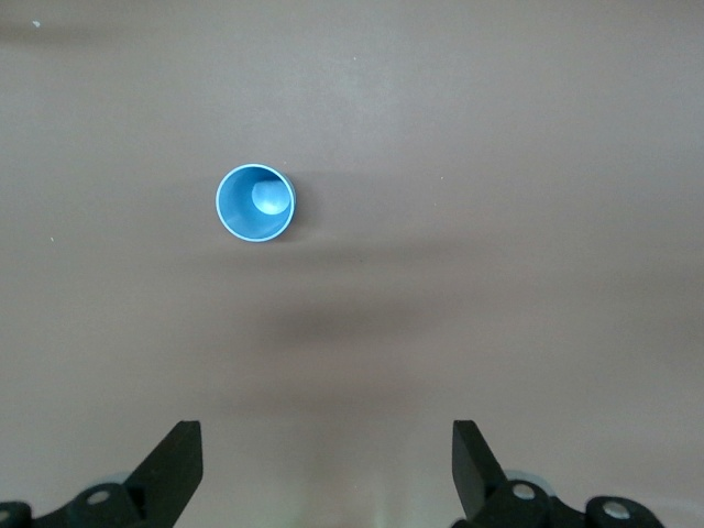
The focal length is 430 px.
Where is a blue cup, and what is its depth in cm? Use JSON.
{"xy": [255, 198], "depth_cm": 53.4}
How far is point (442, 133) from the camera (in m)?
0.523
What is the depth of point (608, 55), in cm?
50.5
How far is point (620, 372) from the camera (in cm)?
61.7
